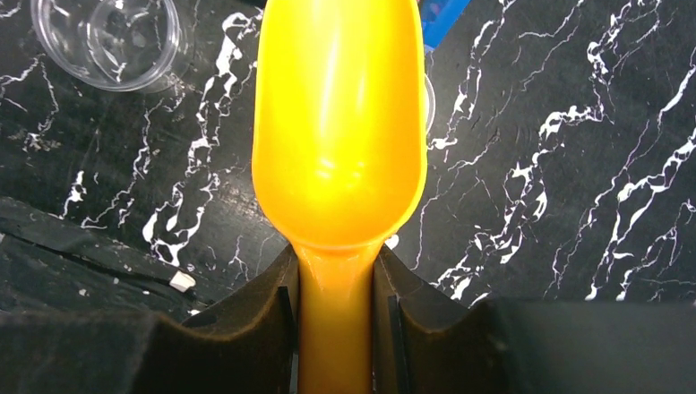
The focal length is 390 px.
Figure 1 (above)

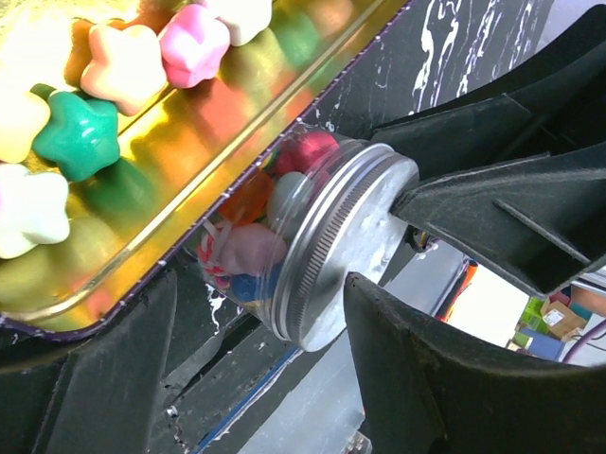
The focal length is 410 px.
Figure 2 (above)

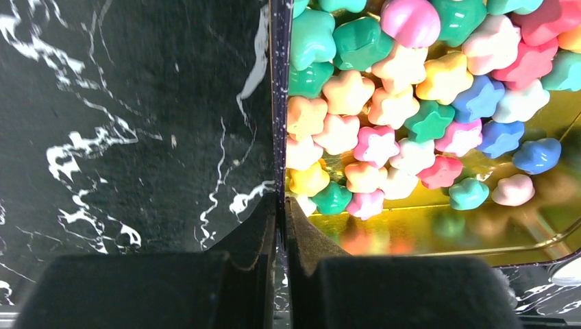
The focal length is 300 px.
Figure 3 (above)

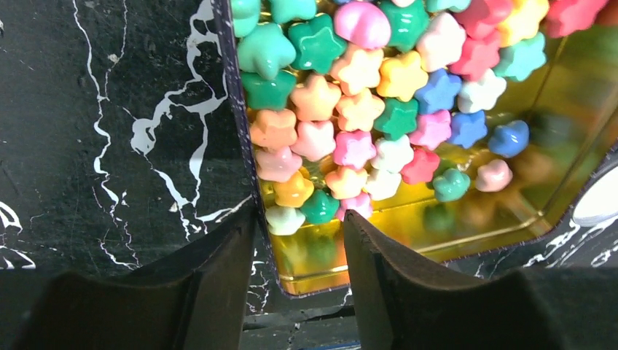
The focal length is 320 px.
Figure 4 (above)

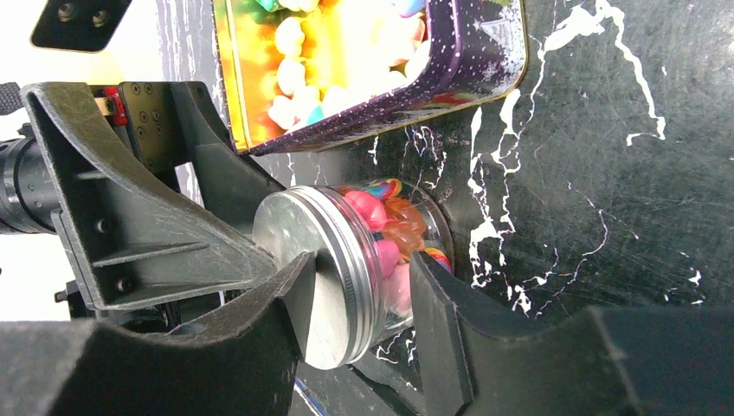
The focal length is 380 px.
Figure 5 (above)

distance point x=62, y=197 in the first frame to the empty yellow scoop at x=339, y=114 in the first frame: 0.29 m
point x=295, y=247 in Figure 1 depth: 0.12 m
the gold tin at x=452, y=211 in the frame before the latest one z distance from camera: 0.21 m
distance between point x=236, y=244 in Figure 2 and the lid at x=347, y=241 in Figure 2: 0.04 m
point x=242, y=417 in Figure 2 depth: 0.30 m
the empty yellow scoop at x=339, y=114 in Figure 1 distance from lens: 0.15 m
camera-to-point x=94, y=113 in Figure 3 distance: 0.15 m
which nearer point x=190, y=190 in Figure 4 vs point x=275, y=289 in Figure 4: point x=190, y=190 in Figure 4
